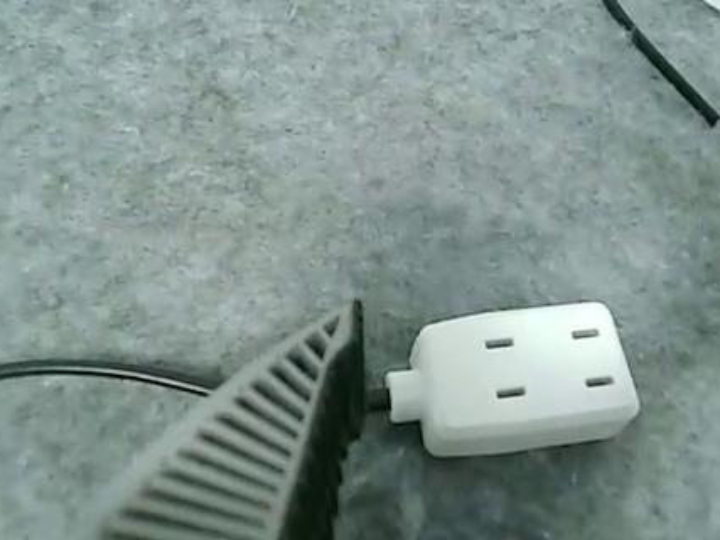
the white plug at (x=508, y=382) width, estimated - 3.2 cm
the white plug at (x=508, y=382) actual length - 5.6 cm
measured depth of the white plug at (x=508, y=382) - 17.4 cm
